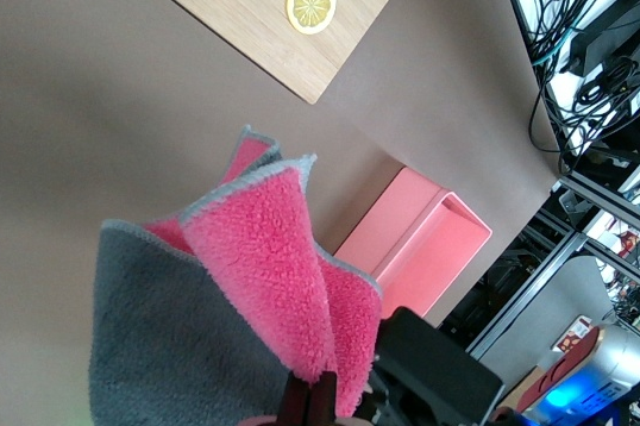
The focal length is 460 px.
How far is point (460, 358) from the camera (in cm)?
27.6
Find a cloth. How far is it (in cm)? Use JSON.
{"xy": [245, 302], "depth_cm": 14.8}
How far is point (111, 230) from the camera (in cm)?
18.1
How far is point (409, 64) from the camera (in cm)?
65.0
